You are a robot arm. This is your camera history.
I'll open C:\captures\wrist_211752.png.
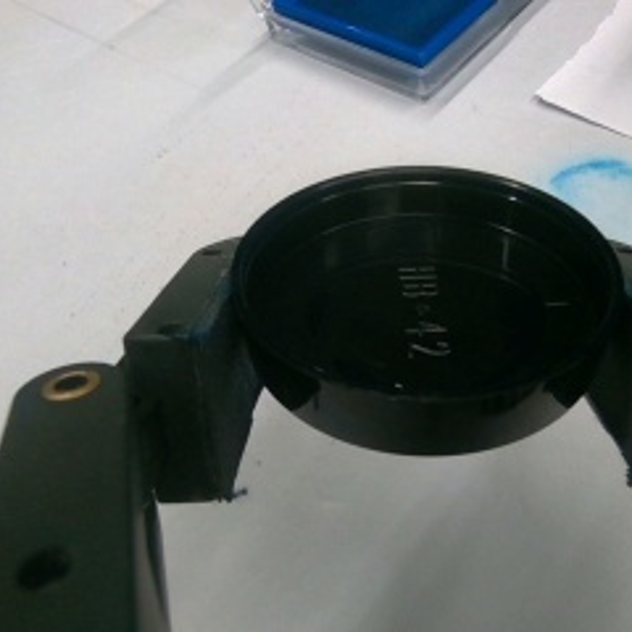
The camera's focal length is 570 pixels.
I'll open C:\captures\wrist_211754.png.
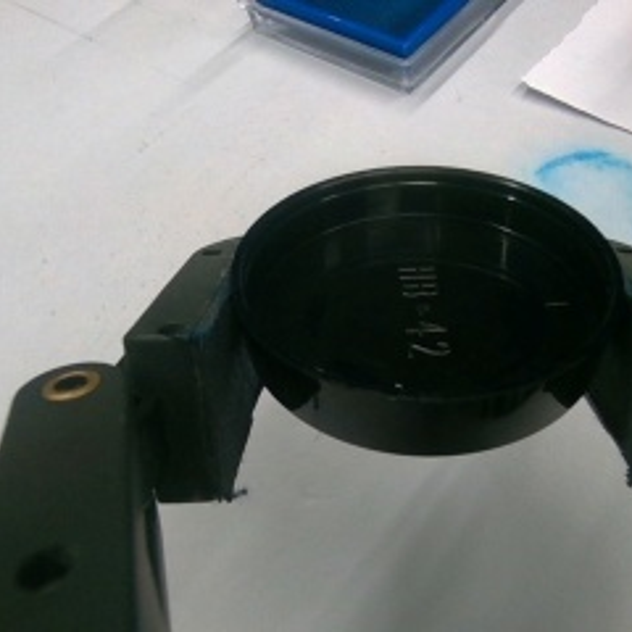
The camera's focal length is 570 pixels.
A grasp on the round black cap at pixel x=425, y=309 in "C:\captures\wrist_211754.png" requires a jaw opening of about 2.3 in.
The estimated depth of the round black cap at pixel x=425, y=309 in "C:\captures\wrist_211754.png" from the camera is 4.0 in.
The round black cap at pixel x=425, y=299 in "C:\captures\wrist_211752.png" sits 4.2 in from the camera.
